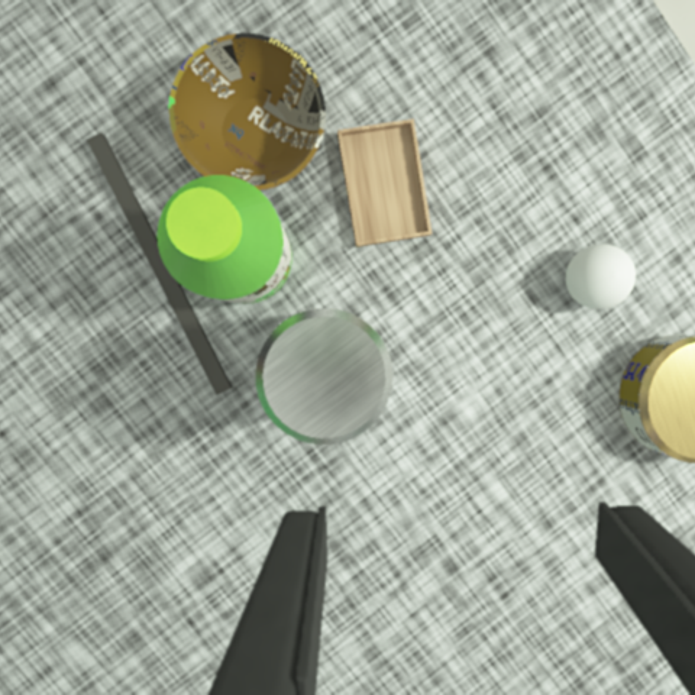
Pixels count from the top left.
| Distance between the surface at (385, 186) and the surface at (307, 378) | 175 millimeters |
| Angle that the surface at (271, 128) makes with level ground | 0 degrees |
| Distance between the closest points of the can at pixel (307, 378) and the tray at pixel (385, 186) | 46 millimeters |
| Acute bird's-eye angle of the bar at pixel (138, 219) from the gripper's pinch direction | 65 degrees |
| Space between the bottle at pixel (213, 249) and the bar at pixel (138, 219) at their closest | 16 millimeters |
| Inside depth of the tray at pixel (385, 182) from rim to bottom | 8 millimeters |
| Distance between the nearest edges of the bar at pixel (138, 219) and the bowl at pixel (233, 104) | 51 millimeters |
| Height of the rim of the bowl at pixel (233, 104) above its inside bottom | 37 millimeters |
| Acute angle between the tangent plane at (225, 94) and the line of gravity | 42 degrees |
